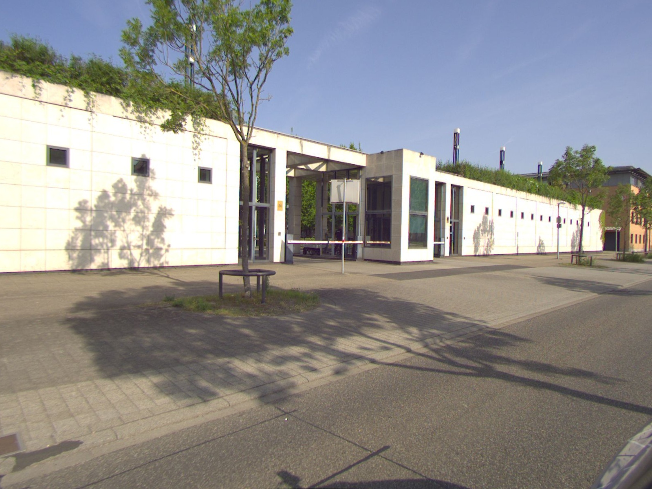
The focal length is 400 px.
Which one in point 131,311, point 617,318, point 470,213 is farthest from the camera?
point 470,213

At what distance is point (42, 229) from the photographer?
1174cm

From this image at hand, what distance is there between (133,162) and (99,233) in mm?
2519

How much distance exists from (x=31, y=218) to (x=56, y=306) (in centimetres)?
576

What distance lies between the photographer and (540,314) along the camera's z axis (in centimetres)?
885

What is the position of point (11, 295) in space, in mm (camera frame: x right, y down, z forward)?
(-6578, 1018, 8307)

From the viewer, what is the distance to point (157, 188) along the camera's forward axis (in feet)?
46.0

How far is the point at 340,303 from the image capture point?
8.83 meters

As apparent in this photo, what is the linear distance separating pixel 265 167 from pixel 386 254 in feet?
24.2

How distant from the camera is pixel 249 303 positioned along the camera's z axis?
8286 millimetres

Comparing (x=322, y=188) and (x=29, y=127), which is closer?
(x=29, y=127)

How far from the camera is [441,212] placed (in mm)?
27819

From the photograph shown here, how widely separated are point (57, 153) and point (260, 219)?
8.66 metres

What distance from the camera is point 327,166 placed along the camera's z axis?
23740 mm

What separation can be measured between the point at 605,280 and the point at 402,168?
9.56 metres

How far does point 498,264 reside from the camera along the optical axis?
878 inches

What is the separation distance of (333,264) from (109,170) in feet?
31.3

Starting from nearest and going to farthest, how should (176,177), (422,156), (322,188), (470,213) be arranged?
1. (176,177)
2. (422,156)
3. (322,188)
4. (470,213)

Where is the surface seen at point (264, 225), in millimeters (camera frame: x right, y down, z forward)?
(-2996, -891, 19539)

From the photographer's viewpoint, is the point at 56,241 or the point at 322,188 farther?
the point at 322,188

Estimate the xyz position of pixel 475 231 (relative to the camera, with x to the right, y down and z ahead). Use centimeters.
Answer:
(1113, -94, 3045)

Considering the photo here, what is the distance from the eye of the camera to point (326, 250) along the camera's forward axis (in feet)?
79.6

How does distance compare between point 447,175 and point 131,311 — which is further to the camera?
point 447,175
